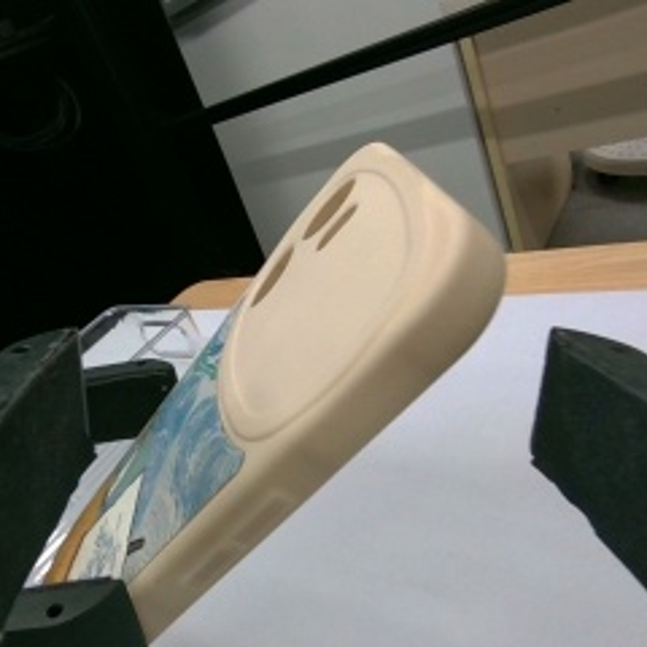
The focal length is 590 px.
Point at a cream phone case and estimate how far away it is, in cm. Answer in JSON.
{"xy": [365, 308], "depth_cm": 9.1}
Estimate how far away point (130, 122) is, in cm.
141.6
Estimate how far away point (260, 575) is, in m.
0.278
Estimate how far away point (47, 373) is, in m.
0.087
